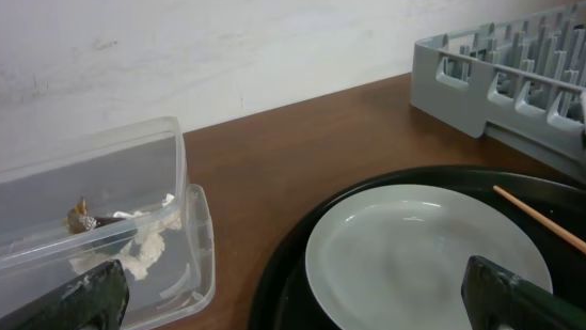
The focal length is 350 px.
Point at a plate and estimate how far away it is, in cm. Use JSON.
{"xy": [397, 237], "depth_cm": 33.3}
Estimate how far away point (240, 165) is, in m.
0.50
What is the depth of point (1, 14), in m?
0.46
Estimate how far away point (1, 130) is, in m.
0.52
